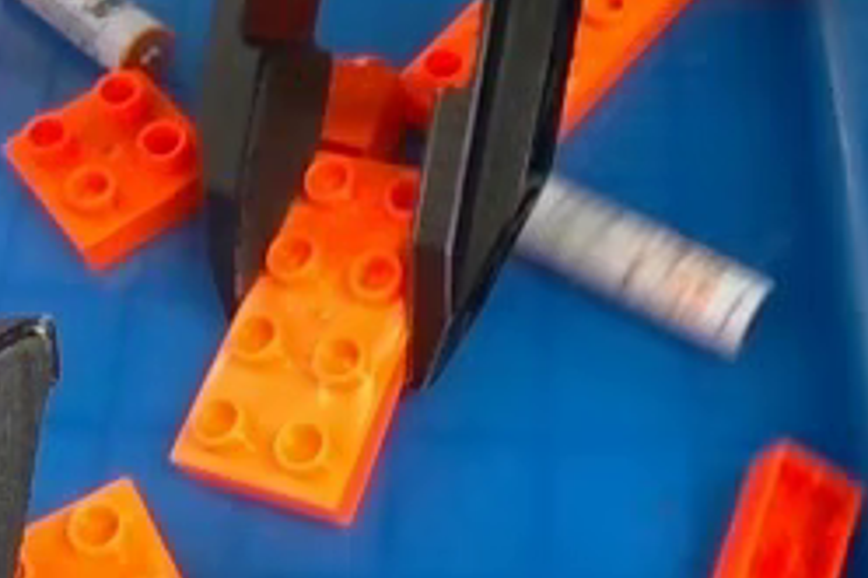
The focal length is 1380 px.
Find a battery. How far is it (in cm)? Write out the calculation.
Location: (589, 239)
Opposite edges: (624, 304), (663, 225)
Span in pixels = sqrt((663 - 624)**2 + (304 - 225)**2) = 88 px
Actual span ~ 1.5 cm
Distance = focal length * actual span / span in pixels = 1380 * 1.5 / 88 = 23.5 cm
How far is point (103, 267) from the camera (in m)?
0.241
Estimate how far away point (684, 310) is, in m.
0.222
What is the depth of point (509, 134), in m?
0.206
